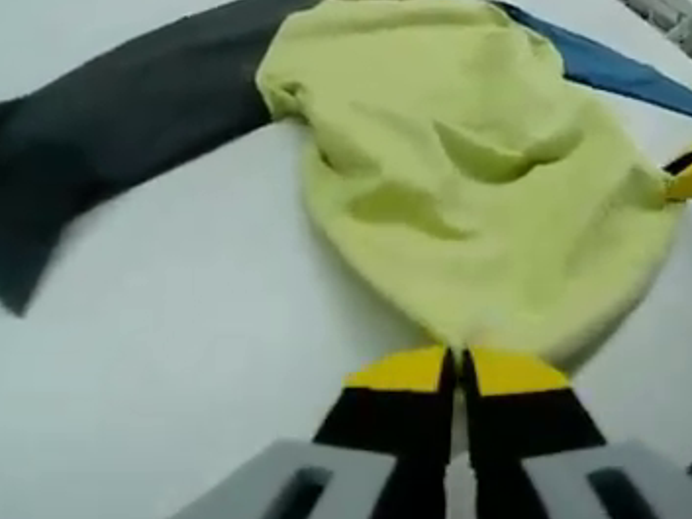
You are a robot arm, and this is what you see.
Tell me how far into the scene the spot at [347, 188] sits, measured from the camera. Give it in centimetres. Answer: About 19.8 cm.
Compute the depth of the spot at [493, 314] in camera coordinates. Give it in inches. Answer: About 6.7 in.
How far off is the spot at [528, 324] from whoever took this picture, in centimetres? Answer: About 16.9 cm.
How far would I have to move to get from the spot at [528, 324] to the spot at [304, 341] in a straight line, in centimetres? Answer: About 9.6 cm.
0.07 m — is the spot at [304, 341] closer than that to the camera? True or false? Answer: False.
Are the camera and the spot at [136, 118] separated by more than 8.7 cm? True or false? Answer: True.
